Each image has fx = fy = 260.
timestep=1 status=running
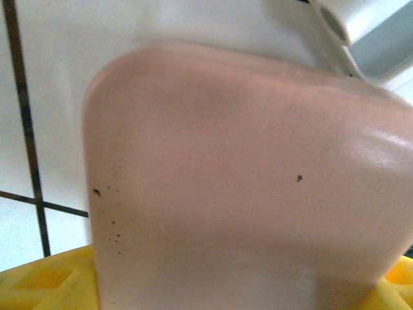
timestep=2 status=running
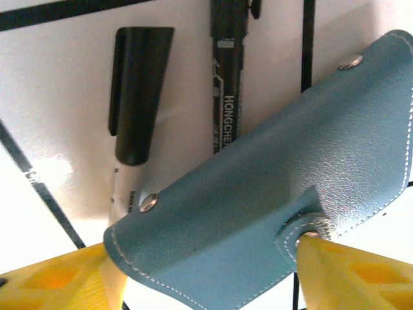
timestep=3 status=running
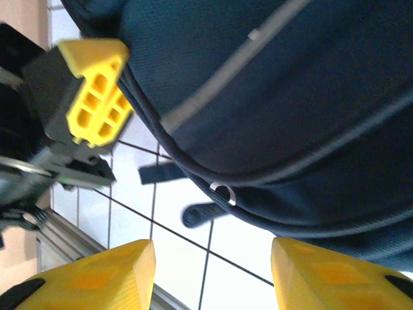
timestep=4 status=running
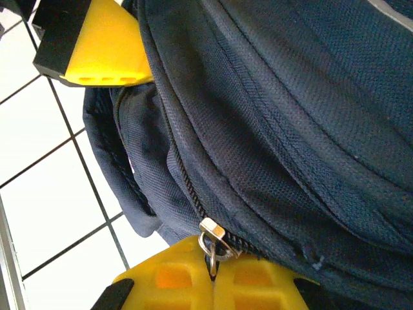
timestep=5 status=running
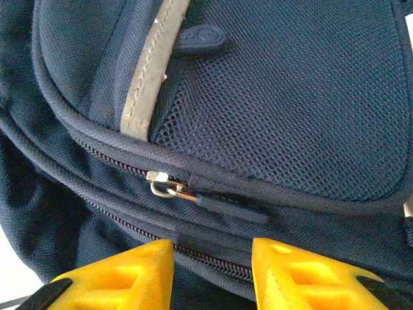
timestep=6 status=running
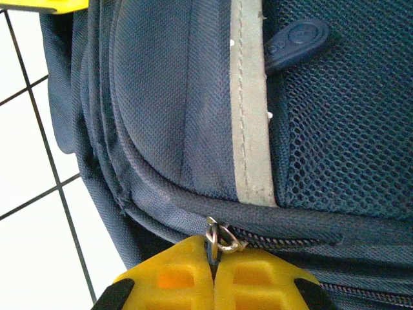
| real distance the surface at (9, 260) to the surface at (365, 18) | 10.3 inches |
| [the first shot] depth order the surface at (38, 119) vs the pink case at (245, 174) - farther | The surface at (38, 119) |
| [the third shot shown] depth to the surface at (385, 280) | 2.4 inches |
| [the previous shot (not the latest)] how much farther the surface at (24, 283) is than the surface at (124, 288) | 3.8 inches |
